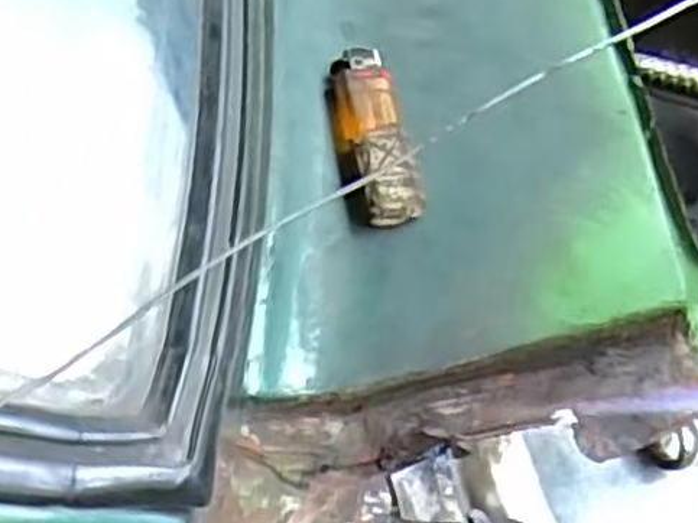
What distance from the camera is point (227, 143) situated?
1.172ft

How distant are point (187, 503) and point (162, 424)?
0.026 meters

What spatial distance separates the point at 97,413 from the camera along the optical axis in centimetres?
30.3

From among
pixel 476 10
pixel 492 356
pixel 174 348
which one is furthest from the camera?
pixel 476 10

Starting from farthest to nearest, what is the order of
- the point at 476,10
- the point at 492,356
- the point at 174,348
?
1. the point at 476,10
2. the point at 492,356
3. the point at 174,348

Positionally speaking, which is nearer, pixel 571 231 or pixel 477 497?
pixel 571 231

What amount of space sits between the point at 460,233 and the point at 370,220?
0.035 metres

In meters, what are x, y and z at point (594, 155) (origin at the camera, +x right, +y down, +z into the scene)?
(0.097, -0.042, 0.385)

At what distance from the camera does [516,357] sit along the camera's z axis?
1.168 ft

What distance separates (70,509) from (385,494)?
11.4cm

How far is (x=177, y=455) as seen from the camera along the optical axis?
0.307m

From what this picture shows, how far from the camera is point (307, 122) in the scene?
382 millimetres

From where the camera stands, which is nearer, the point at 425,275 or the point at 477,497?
the point at 425,275

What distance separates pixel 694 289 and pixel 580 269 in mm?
62

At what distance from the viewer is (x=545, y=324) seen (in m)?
0.354

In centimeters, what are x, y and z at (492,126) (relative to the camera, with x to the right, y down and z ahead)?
(5.7, -5.4, 39.0)

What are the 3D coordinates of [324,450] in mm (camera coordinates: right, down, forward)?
(-9, 67, 351)

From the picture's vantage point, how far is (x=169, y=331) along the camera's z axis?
32.1cm

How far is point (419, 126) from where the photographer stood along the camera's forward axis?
39.1cm

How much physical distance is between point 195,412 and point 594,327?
14.6 cm

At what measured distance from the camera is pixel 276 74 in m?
0.386

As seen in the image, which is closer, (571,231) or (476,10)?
(571,231)

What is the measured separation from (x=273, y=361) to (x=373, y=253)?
57mm
